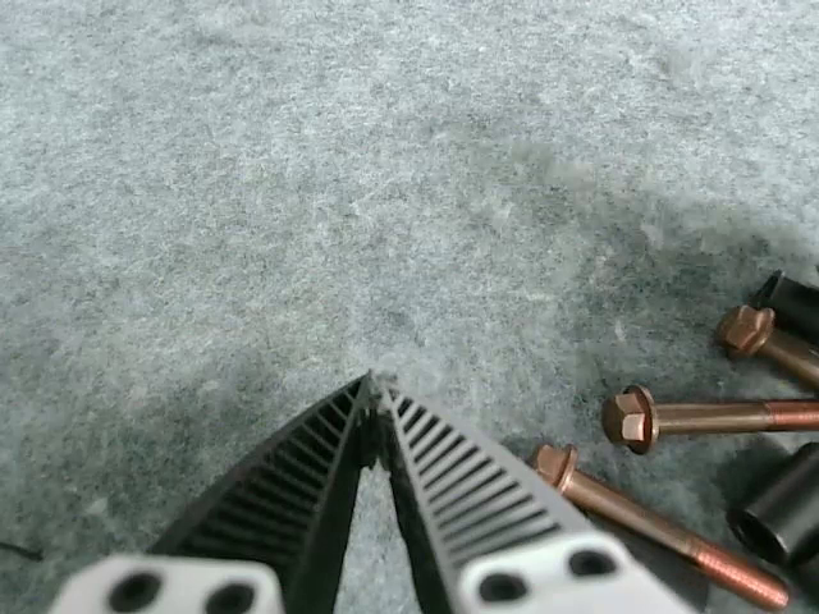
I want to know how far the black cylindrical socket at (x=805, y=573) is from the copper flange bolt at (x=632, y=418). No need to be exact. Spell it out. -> Six centimetres
